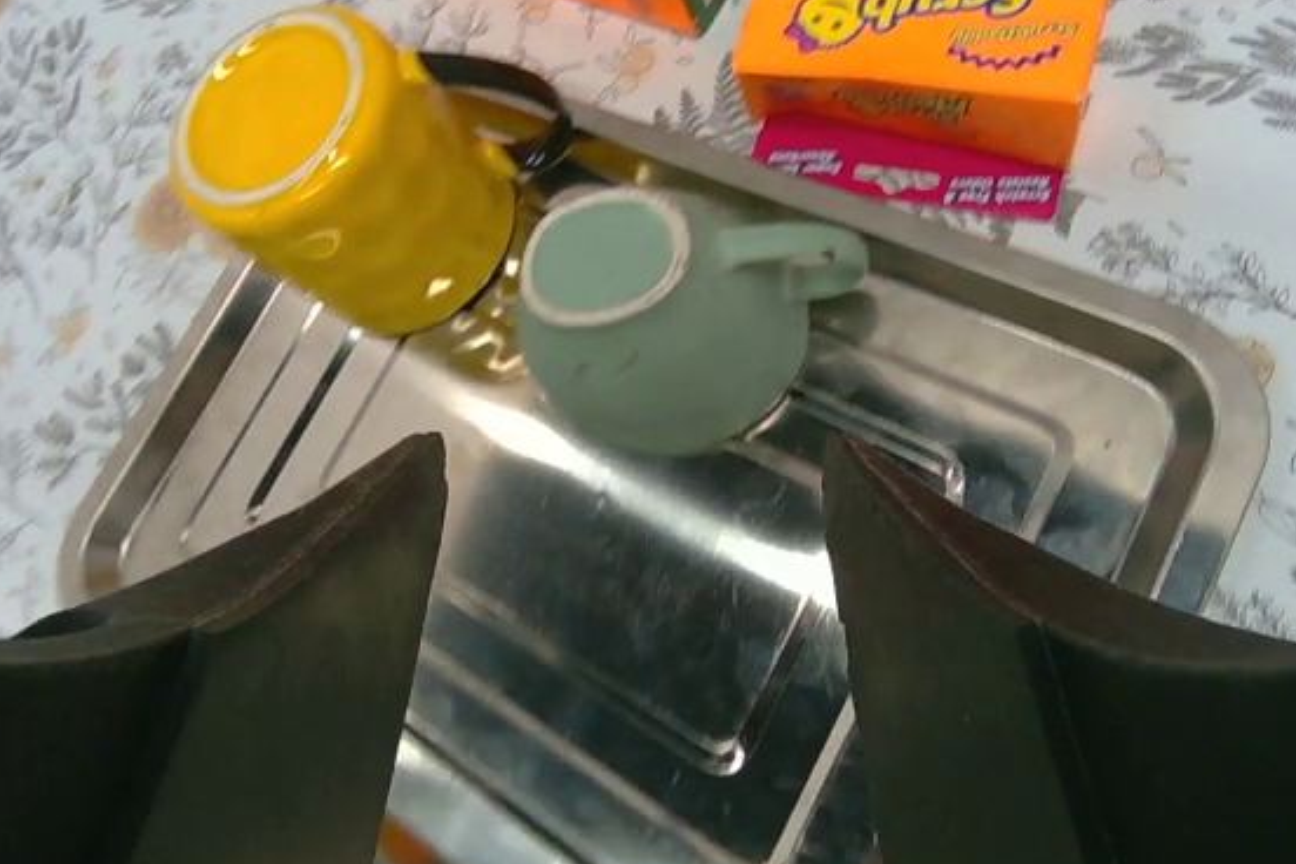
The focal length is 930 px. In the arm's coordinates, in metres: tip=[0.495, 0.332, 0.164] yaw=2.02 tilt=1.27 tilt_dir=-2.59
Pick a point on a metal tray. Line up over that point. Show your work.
Metal tray: pixel (630, 712)
Where the gripper would land: (788, 569)
Error right in the image ≈ -0.050 m
Error up in the image ≈ -0.041 m
Image right, in the arm's axes = (cos(yaw), sin(yaw)) = (cos(2.02), sin(2.02)) = (-0.434, 0.901)
Image up, in the arm's axes = (-sin(yaw), cos(yaw)) = (-0.901, -0.434)
Move = error right × image right + error up × image up = -0.050 × (-0.434, 0.901) + (-0.041) × (-0.901, -0.434) = (0.059, -0.027) m
New position = tip + move = (0.495, 0.332) + (0.059, -0.027) = (0.554, 0.305) m
Length of the move = √(0.059² + (-0.027)²) = 0.065 m
Already lined up (within 0.02 m)? 0.065 ≥ 0.02, so no
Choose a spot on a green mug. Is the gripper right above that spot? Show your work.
Green mug: pixel (663, 308)
Where the gripper would land: (788, 569)
Error right in the image ≈ -0.019 m
Error up in the image ≈ 0.060 m
Image right, in the arm's axes = (cos(yaw), sin(yaw)) = (cos(2.02), sin(2.02)) = (-0.434, 0.901)
Image up, in the arm's axes = (-sin(yaw), cos(yaw)) = (-0.901, -0.434)
Move = error right × image right + error up × image up = -0.019 × (-0.434, 0.901) + 0.060 × (-0.901, -0.434) = (-0.046, -0.043) m
New position = tip + move = (0.495, 0.332) + (-0.046, -0.043) = (0.449, 0.289) m
Length of the move = √((-0.046)² + (-0.043)²) = 0.063 m
Lined up (within 0.02 m)? 0.063 ≥ 0.02, so no
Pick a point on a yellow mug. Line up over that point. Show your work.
Yellow mug: pixel (322, 149)
Where the gripper would land: (788, 569)
Error right in the image ≈ -0.113 m
Error up in the image ≈ 0.112 m
Image right, in the arm's axes = (cos(yaw), sin(yaw)) = (cos(2.02), sin(2.02)) = (-0.434, 0.901)
Image up, in the arm's axes = (-sin(yaw), cos(yaw)) = (-0.901, -0.434)
Move = error right × image right + error up × image up = -0.113 × (-0.434, 0.901) + 0.112 × (-0.901, -0.434) = (-0.052, -0.150) m
New position = tip + move = (0.495, 0.332) + (-0.052, -0.150) = (0.443, 0.182) m
Length of the move = √((-0.052)² + (-0.150)²) = 0.159 m
Already lined up (within 0.02 m)? 0.159 ≥ 0.02, so no
